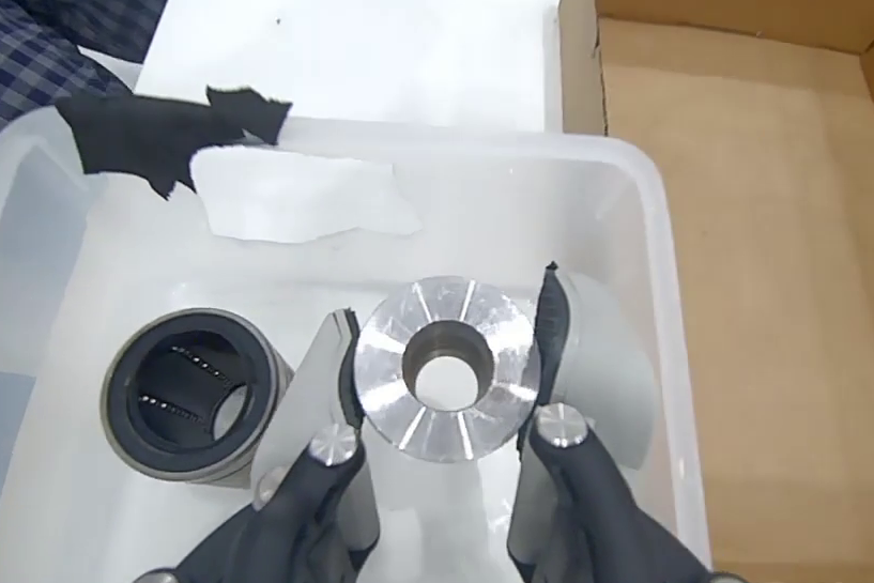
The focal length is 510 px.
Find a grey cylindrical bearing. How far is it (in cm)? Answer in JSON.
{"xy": [174, 399], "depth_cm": 17.5}
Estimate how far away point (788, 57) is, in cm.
31.0
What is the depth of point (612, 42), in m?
0.303
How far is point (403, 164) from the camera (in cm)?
16.0
